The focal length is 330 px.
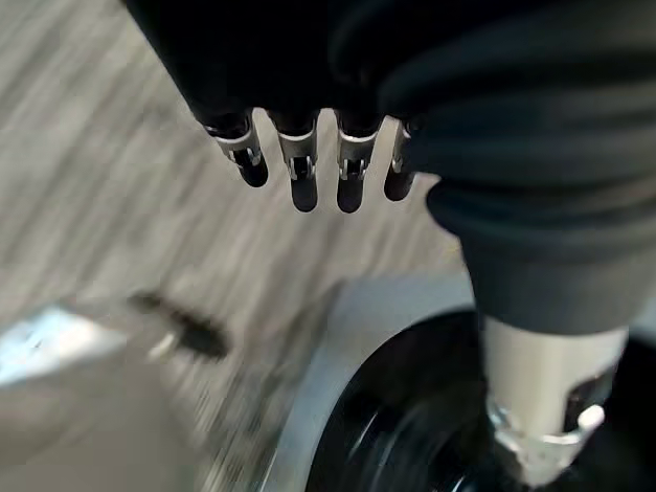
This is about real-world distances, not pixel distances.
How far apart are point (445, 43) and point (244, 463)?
70.4 centimetres

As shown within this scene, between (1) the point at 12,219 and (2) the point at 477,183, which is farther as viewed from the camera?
(1) the point at 12,219

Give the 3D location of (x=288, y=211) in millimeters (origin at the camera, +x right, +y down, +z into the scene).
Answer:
(-79, -66, 657)

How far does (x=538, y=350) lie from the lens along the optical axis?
0.081 m

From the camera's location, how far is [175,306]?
1.835ft

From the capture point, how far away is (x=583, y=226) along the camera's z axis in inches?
2.43

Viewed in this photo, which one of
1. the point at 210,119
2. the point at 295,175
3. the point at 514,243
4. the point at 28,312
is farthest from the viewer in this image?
the point at 28,312

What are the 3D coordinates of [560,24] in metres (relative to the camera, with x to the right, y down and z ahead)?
(0.031, -0.030, 0.045)

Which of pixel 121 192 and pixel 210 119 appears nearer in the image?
pixel 210 119

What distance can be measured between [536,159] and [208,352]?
607 mm

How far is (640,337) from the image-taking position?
0.234 metres

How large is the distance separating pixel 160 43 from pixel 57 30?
0.667 m

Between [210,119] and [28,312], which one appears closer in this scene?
[210,119]

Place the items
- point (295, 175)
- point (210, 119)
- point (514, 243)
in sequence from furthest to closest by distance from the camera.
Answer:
point (295, 175), point (210, 119), point (514, 243)

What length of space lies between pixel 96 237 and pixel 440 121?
0.606 metres

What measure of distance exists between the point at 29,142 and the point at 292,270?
1.480 feet

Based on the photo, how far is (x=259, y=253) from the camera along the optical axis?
0.626 m

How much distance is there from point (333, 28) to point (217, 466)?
689 millimetres

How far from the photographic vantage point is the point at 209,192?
0.601m

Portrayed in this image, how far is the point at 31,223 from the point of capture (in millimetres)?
502

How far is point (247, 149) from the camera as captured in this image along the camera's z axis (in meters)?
0.140

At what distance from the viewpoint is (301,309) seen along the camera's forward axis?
0.650m

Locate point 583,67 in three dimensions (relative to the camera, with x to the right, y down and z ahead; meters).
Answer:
(0.037, -0.026, 0.048)
